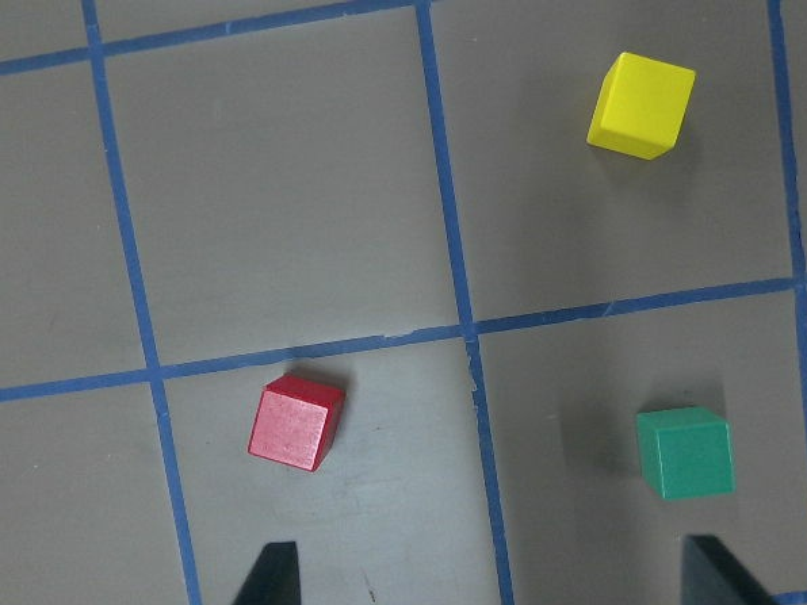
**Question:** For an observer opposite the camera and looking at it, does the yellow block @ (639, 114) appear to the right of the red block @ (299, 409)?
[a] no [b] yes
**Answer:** a

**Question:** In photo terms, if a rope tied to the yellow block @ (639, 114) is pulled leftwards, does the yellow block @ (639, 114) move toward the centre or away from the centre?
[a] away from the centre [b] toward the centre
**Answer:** b

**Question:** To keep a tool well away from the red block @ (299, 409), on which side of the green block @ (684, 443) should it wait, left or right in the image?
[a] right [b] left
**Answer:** a

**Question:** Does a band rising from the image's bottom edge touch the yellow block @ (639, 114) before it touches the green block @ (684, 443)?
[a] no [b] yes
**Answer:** a

